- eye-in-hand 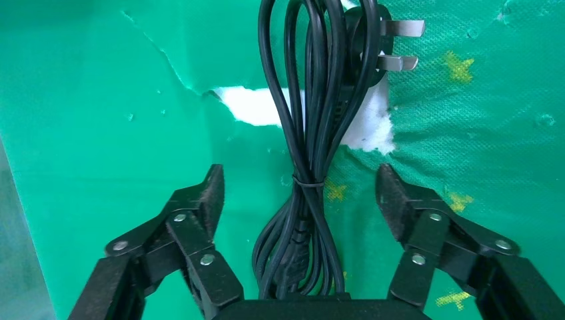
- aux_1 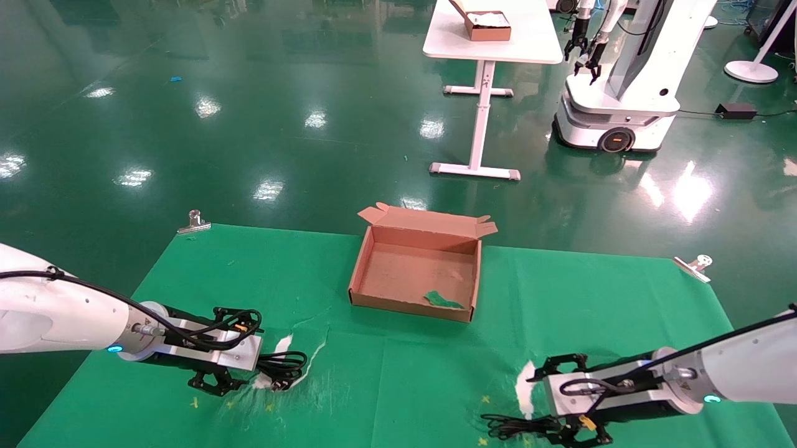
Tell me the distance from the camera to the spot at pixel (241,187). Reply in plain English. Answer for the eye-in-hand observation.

21.0 cm or so.

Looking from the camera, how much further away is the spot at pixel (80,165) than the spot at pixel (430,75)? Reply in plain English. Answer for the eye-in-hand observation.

Looks like 10.8 cm.

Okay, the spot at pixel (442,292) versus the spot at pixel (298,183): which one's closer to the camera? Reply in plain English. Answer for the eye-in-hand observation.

The spot at pixel (298,183) is the nearer one.

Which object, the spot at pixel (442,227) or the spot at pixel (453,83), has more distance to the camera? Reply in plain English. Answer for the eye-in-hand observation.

I'd go with the spot at pixel (453,83).

